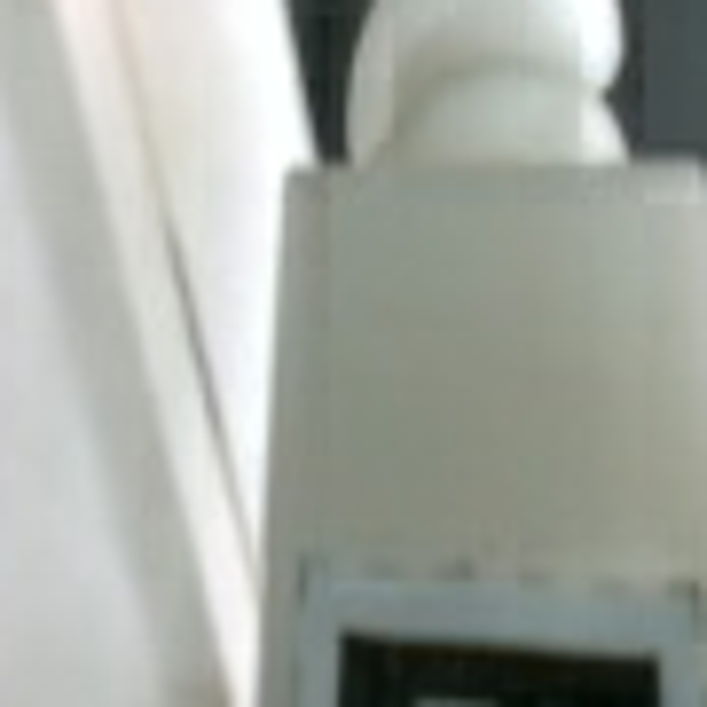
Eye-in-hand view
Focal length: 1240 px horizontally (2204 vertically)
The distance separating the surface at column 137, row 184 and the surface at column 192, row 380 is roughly 1.8cm.
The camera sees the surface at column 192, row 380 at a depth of 17.8cm.
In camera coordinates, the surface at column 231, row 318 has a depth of 17.7cm.
